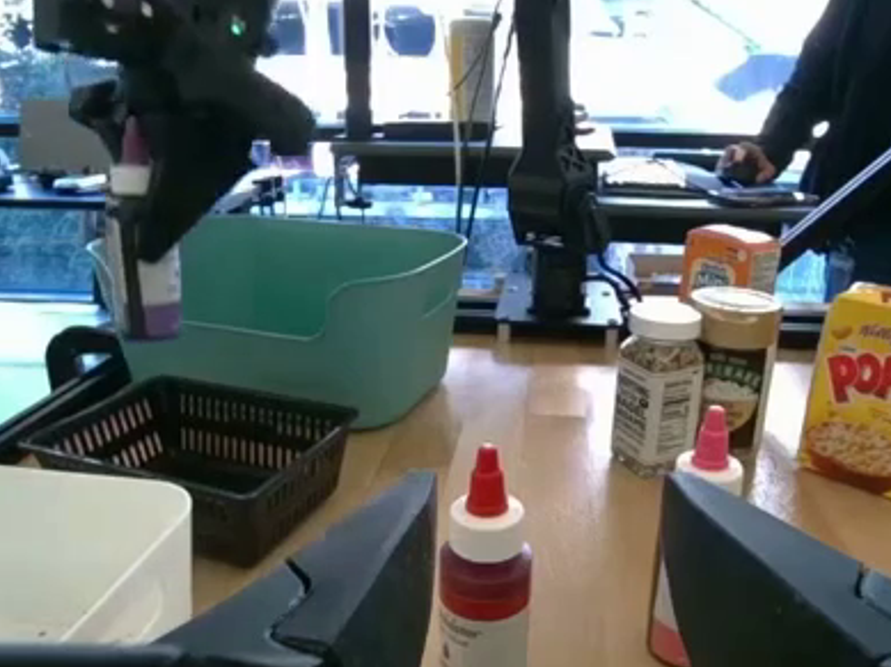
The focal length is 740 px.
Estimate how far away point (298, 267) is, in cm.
69.0
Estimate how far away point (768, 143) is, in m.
1.49
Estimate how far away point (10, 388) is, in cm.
281.5
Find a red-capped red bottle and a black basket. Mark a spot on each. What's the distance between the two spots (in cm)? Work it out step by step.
Red-capped red bottle: pixel (484, 587), depth ≈ 26.7 cm
Black basket: pixel (246, 445), depth ≈ 48.2 cm
Gap across the image ≈ 15.6 cm
Depth gap = 48.2 - 26.7 = 21.5 cm
Distance = sqrt(gap across the image^2 + depth gap^2) = sqrt(15.6^2 + 21.5^2) = 26.6 cm
